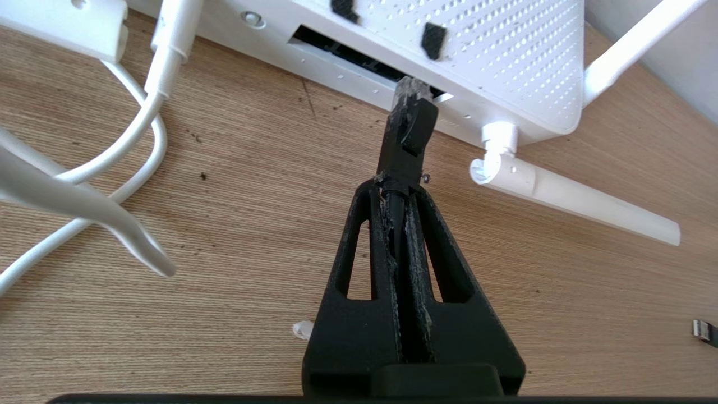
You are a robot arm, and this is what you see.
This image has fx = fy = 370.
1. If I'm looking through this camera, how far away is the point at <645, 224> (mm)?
197 millimetres
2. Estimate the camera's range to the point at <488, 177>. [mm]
146 millimetres
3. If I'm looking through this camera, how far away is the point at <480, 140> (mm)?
167 millimetres
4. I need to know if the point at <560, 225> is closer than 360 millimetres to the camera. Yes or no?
yes
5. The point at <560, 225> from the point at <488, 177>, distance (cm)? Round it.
9 centimetres
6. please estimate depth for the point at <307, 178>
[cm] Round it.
13 centimetres
